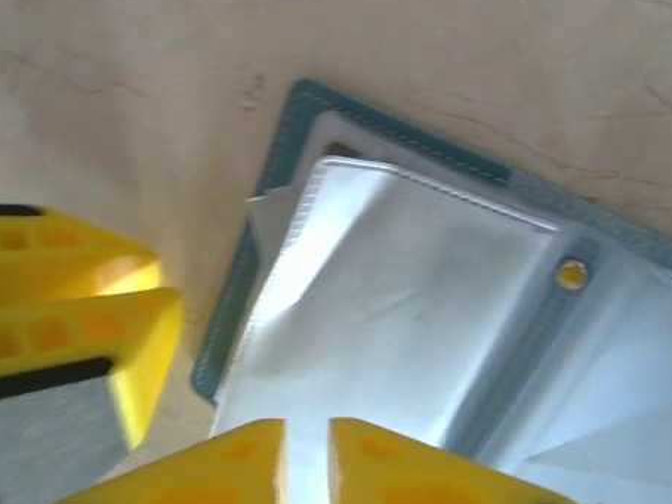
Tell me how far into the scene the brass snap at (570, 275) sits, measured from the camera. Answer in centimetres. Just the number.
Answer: 12.7
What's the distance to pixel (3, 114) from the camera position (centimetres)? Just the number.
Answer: 19.6
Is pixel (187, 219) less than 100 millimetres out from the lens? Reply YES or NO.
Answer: NO
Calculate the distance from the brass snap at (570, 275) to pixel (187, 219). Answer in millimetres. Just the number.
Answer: 108
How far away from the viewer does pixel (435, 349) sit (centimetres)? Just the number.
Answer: 13.4
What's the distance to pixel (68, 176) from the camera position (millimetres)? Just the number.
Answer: 190
